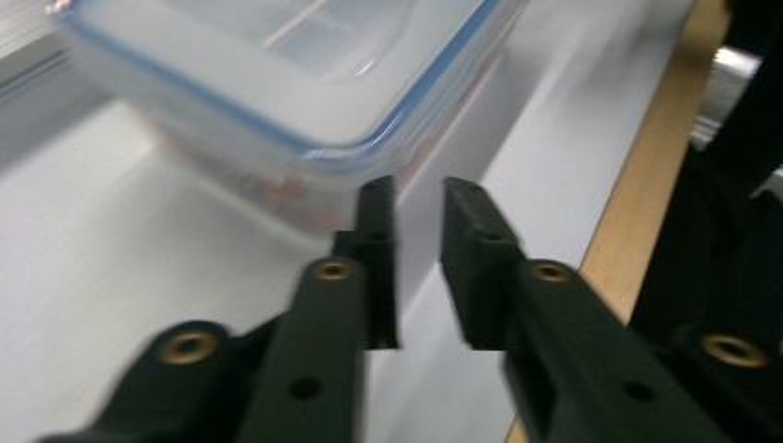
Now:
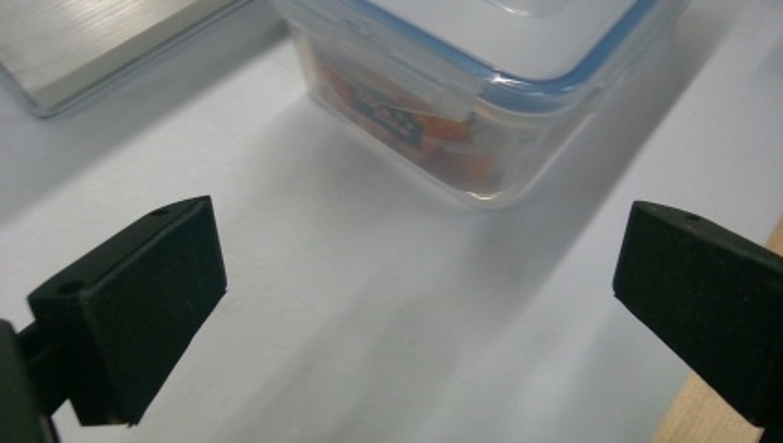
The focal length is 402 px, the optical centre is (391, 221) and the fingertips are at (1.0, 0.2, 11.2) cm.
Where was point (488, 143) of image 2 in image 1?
[319, 197]
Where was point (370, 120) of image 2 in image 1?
[217, 176]
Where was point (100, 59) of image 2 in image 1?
out of view
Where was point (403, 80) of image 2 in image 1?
[224, 146]
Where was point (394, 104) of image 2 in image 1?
[229, 164]
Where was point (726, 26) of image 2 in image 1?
[548, 59]
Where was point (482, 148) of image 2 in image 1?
[317, 201]
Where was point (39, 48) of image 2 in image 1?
out of view
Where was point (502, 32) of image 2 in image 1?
[312, 96]
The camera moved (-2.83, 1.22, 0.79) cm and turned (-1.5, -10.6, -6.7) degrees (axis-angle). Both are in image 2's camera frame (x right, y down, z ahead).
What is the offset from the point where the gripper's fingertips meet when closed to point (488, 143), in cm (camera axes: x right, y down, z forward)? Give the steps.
Match in image 1: (319, 197)
Lens distortion: small
Corrected for the turn = (319, 197) rotated by (1.5, 10.6, 6.7) degrees = (398, 183)
Parallax in x = 398 - 488 = -90 px
Pixels from centre = 398 - 391 = 7 px
Depth = (focal length * move right - pixels from centre * move ahead) / parallax = (402 * (-2.83) - 7 * 0.79) / (-90) = (-1137.66 - 5.53) / (-90) = -1143.19 / (-90) = 12.7 cm
Right of the camera = (x - centre x) * depth / focal length = (488 - 391) * 12.7 / 402 = 3.1 cm
Down from the camera = (y - centre y) * depth / focal length = (143 - 221) * 12.7 / 402 = -2.5 cm
Offset = (right, down, depth) - fingertips = (3.1, -2.5, 12.7) - (1.0, 0.2, 11.2) = (2.1, -2.7, 1.5) cm
Between the fingers? no
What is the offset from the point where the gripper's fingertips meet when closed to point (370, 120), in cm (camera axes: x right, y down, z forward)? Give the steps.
Match in image 1: (217, 176)
Lens distortion: small
Corrected for the turn = (217, 176) rotated by (1.5, 10.6, 6.7) degrees = (306, 153)
Parallax in x = 306 - 370 = -64 px
Pixels from centre = 306 - 391 = -85 px
Depth = (focal length * move right - pixels from centre * move ahead) / parallax = (402 * (-2.83) - (-85) * 0.79) / (-64) = (-1137.66 - (-67.15)) / (-64) = -1070.51 / (-64) = 16.7 cm
Right of the camera = (x - centre x) * depth / focal length = (370 - 391) * 16.7 / 402 = -0.9 cm
Down from the camera = (y - centre y) * depth / focal length = (120 - 221) * 16.7 / 402 = -4.2 cm
Offset = (right, down, depth) - fingertips = (-0.9, -4.2, 16.7) - (1.0, 0.2, 11.2) = (-1.9, -4.4, 5.5) cm
Between the fingers? no
